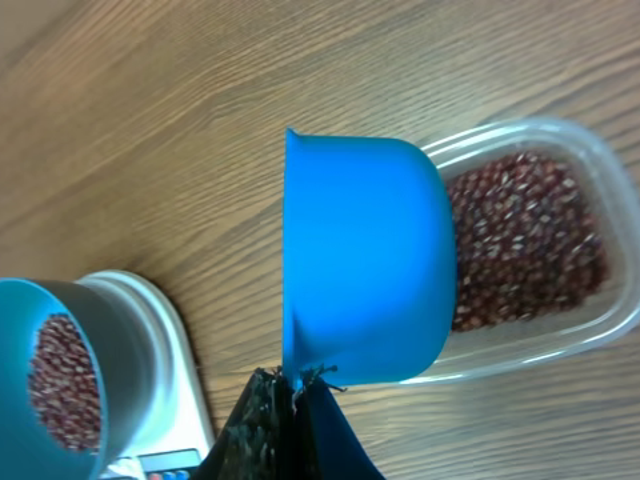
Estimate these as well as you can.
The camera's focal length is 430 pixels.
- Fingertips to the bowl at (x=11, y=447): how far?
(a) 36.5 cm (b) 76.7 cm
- (a)
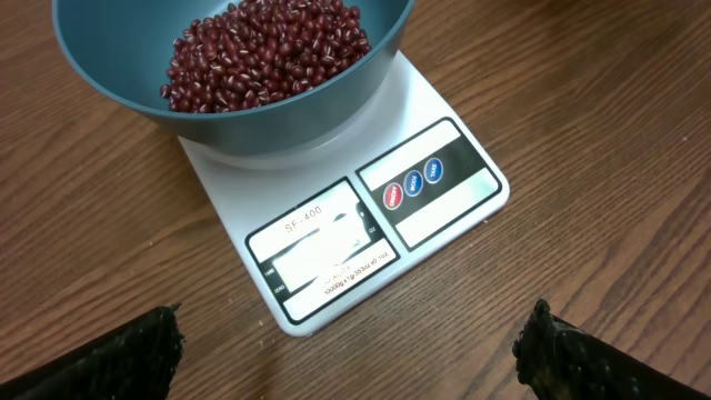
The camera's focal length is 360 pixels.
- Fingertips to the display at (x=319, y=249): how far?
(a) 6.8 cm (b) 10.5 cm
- (b)
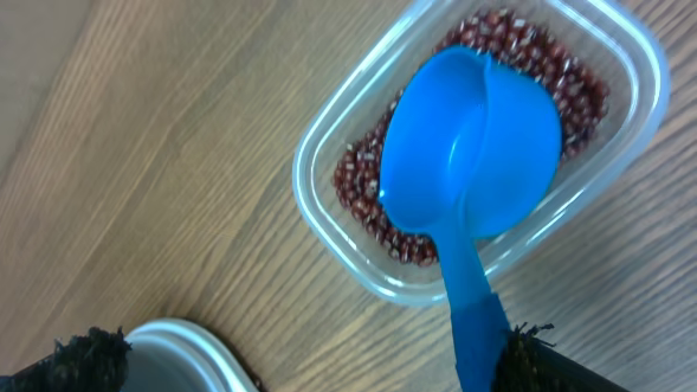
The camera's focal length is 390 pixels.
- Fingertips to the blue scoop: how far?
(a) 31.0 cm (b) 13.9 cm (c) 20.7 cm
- (b)
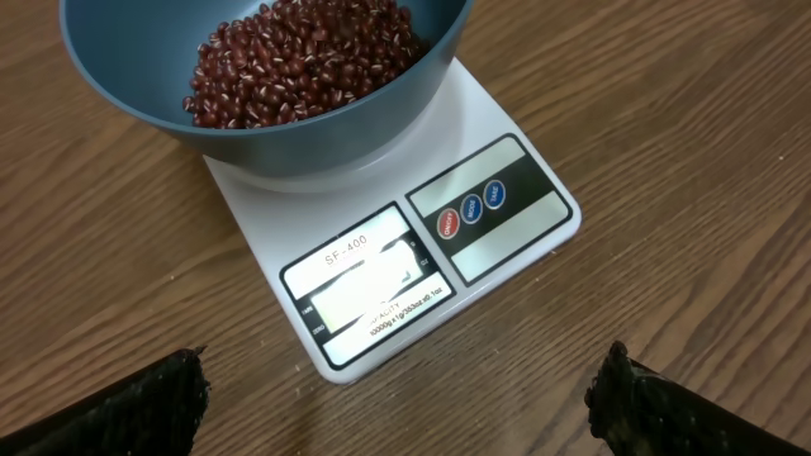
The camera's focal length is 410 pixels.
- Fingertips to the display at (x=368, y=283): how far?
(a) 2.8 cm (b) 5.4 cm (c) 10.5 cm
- (c)
